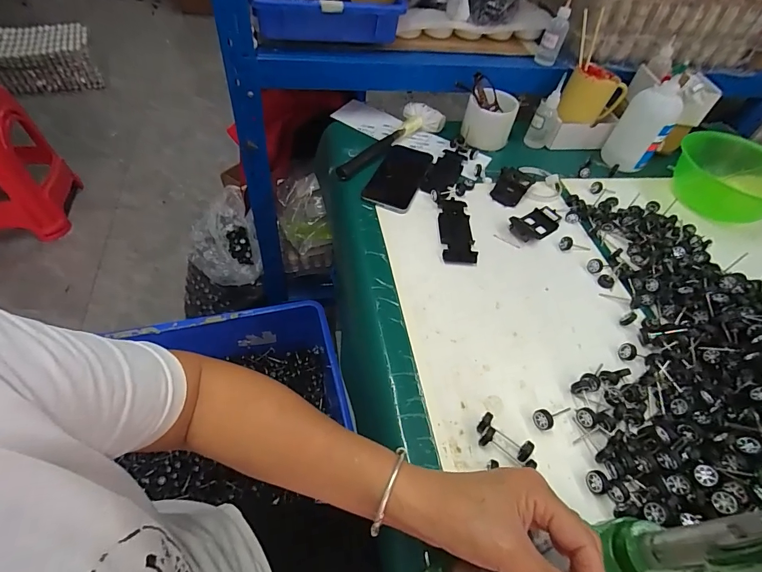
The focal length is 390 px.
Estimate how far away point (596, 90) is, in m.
0.68
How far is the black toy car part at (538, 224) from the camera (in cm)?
59.8
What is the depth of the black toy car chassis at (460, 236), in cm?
57.0
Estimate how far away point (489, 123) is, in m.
0.68
